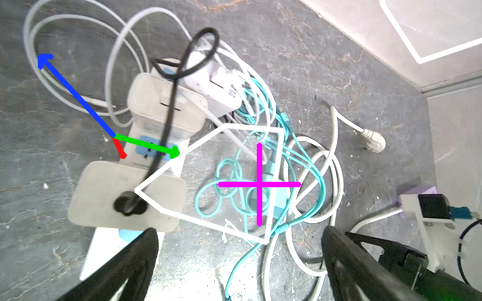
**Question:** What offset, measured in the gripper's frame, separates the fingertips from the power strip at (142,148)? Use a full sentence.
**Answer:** The fingertips will meet the power strip at (142,148) after a gripper-frame move of 86mm to the left, 16mm up and 70mm forward.

